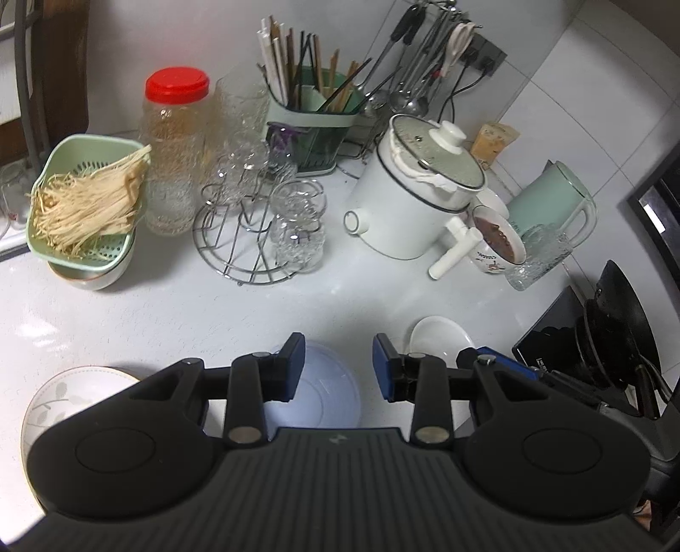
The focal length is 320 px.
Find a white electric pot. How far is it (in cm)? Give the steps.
Location: (400, 207)
Edges: (367, 166), (445, 223)
Apparent span = sqrt((445 - 367)^2 + (223 - 166)^2) = 97 px
True span ≈ 14.5 cm
Depth = focal length * true span / apparent span = 320 * 14.5 / 97 = 47.8 cm
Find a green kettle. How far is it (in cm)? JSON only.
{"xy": [556, 198], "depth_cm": 60.3}
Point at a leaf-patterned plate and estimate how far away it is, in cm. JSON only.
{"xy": [95, 384], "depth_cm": 22.6}
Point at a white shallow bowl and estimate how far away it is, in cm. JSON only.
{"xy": [437, 336], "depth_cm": 43.7}
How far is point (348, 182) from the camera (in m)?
0.60
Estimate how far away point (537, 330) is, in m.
0.57
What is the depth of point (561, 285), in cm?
75.9
